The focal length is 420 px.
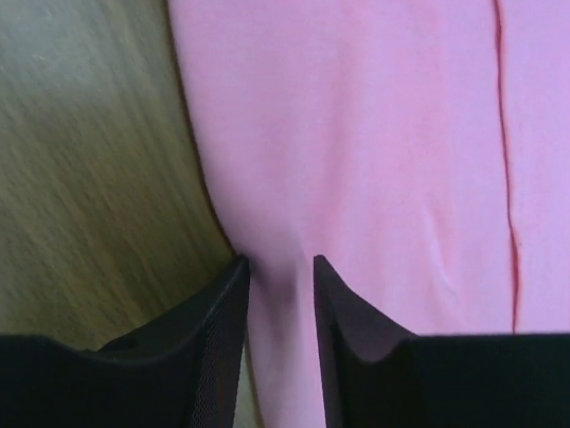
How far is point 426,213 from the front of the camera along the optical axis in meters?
0.182

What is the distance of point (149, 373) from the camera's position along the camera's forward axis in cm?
5.2

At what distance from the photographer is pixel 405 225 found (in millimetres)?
178

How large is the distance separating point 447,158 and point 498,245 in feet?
0.204

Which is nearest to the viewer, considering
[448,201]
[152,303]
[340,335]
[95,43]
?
[340,335]

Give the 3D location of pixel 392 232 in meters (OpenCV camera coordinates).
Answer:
(0.045, 0.008, 0.175)

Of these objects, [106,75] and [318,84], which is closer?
[106,75]

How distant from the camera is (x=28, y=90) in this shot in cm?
11.1

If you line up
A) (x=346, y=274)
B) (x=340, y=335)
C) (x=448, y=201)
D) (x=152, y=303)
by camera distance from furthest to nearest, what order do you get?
1. (x=448, y=201)
2. (x=346, y=274)
3. (x=152, y=303)
4. (x=340, y=335)

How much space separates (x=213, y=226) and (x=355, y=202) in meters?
0.057

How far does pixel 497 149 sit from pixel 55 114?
0.185m

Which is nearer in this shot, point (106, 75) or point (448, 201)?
point (106, 75)

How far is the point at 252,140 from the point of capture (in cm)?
13.8

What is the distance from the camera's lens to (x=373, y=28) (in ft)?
0.498

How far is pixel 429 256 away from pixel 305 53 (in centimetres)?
10.6

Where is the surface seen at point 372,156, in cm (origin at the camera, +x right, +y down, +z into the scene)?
(3.4, -2.3, 16.2)

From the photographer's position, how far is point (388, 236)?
17.4cm

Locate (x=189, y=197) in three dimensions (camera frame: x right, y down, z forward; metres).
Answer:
(-0.031, -0.005, 0.135)

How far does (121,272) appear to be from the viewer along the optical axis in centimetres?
13.0

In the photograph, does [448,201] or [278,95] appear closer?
[278,95]

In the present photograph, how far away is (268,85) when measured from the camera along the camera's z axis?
137 millimetres

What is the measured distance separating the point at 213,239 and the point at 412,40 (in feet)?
0.357

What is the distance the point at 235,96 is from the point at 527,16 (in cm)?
15.1
